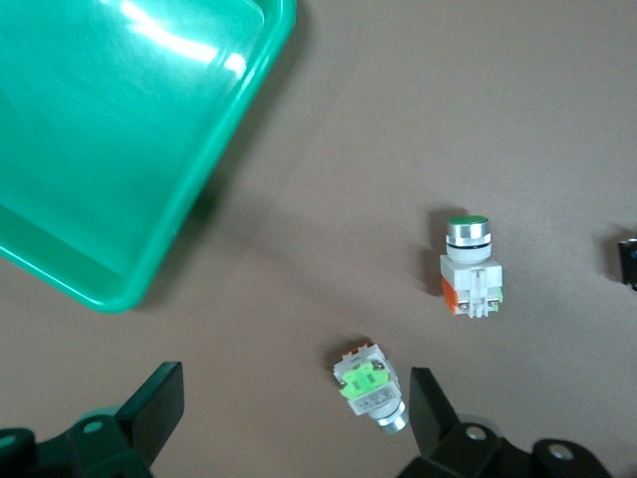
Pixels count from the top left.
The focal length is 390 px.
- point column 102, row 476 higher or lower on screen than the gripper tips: Lower.
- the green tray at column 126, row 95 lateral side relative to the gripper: Left.
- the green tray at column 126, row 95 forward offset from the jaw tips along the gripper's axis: 11 cm.
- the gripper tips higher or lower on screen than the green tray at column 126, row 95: Lower.
